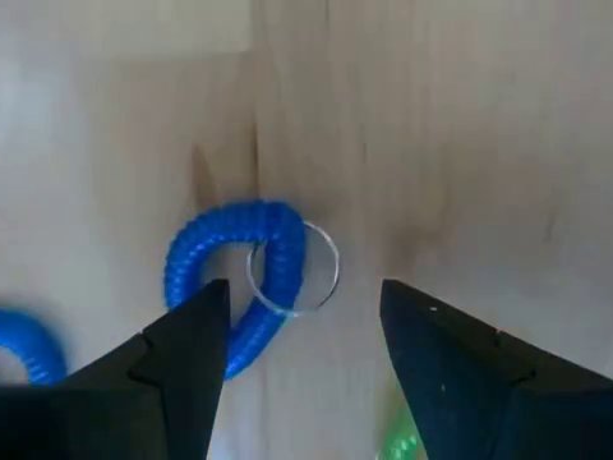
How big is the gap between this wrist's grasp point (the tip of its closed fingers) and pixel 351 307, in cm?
1.5

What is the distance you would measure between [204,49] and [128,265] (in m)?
0.065

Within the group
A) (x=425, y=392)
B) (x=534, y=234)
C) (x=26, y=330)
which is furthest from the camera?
(x=26, y=330)

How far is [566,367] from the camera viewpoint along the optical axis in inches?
2.58

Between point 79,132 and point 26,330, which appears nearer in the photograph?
point 79,132

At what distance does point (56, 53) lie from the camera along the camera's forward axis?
3.91 inches

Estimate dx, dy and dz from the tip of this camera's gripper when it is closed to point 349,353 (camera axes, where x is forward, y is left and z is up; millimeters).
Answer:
(14, -11, -19)

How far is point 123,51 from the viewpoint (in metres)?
0.098

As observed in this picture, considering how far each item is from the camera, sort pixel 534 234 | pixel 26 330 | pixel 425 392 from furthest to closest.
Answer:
1. pixel 26 330
2. pixel 534 234
3. pixel 425 392

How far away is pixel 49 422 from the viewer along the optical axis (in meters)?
0.033

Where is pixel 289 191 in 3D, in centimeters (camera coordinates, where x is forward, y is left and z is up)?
(10.7, 0.5, 1.0)

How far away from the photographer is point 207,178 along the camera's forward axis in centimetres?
10.8

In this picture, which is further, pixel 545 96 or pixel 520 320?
pixel 520 320

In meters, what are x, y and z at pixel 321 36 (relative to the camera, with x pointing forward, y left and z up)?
(0.094, -0.003, 0.044)

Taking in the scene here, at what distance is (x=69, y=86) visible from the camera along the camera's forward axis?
4.02 inches

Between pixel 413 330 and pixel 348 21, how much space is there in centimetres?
6.9

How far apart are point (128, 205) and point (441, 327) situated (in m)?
0.086

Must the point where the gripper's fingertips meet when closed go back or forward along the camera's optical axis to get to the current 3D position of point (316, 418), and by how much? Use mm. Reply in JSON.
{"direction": "forward", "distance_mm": 24}

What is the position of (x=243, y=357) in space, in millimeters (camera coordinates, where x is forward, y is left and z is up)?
(117, 18, -36)

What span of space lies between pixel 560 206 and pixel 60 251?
0.137m

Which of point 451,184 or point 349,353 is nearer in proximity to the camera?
point 451,184

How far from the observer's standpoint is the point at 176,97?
0.332 feet

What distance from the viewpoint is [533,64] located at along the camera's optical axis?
0.093m

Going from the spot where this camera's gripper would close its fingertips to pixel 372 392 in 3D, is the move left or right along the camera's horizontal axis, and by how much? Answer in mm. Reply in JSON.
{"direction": "right", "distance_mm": 19}

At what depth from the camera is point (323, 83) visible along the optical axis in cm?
9.7

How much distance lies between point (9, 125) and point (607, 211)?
0.155 metres

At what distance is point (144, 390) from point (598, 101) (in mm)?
106
